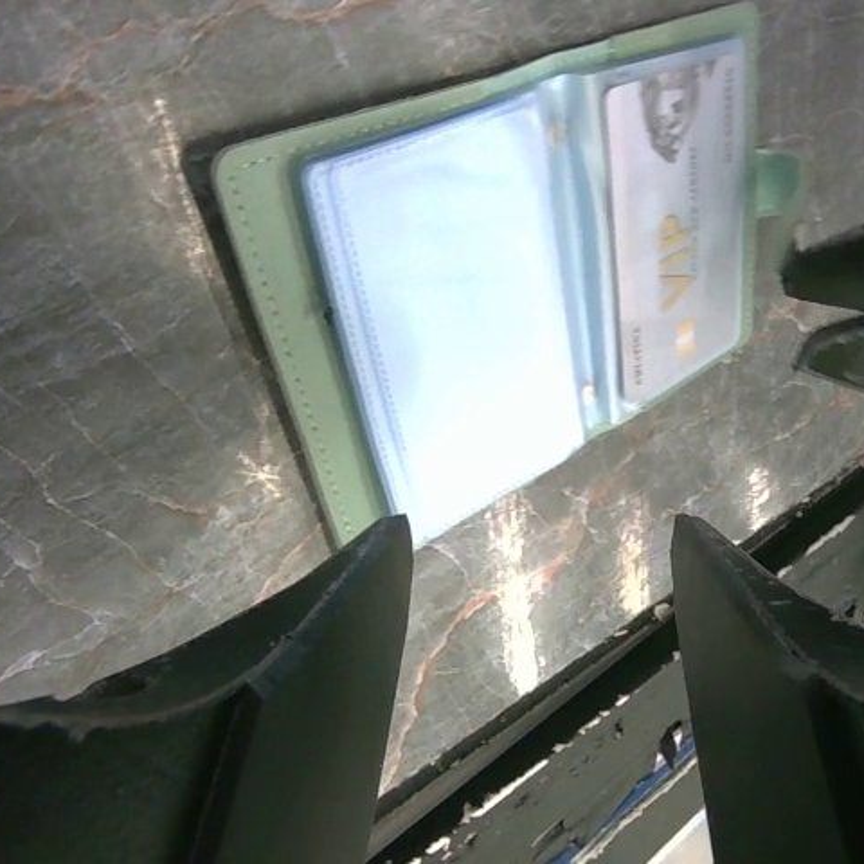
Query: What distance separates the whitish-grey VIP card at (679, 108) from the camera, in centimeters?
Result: 20.0 centimetres
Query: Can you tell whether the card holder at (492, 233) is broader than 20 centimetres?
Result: no
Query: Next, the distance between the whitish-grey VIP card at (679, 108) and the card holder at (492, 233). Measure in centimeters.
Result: 6.7 centimetres
